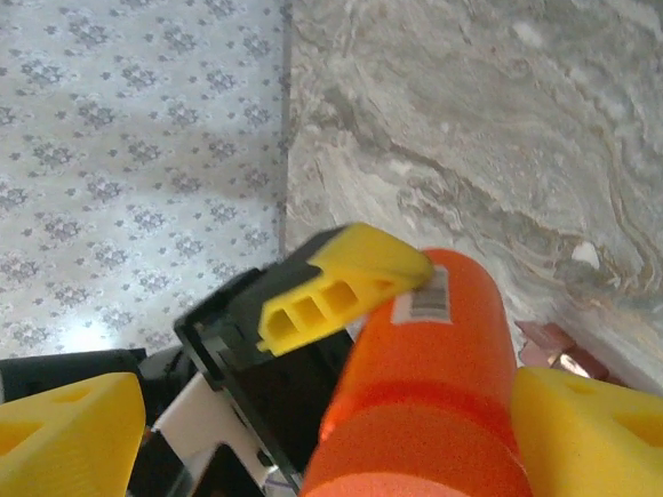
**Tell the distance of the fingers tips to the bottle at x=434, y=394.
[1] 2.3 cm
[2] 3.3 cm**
[1]

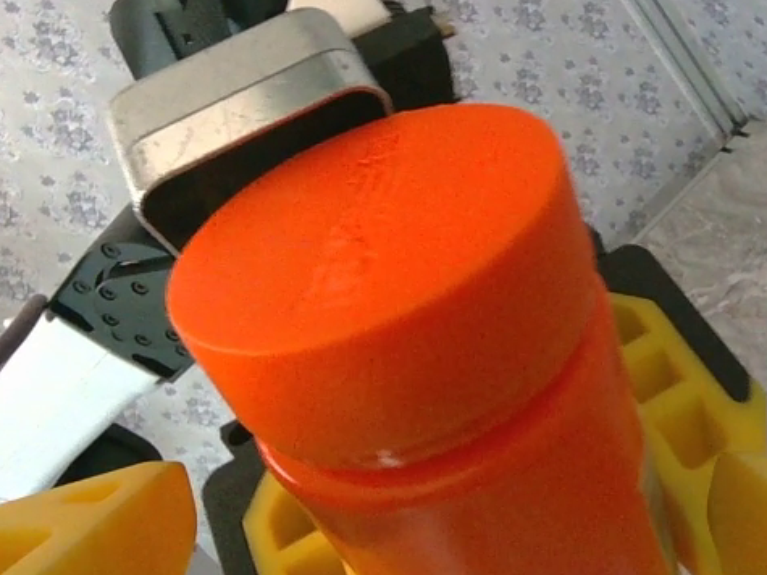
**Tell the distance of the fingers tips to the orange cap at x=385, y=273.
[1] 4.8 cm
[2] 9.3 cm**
[1]

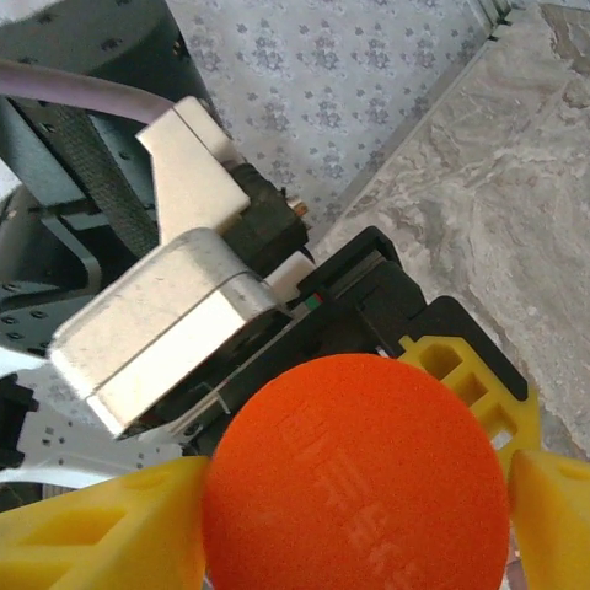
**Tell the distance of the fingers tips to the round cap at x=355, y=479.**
1.8 cm.

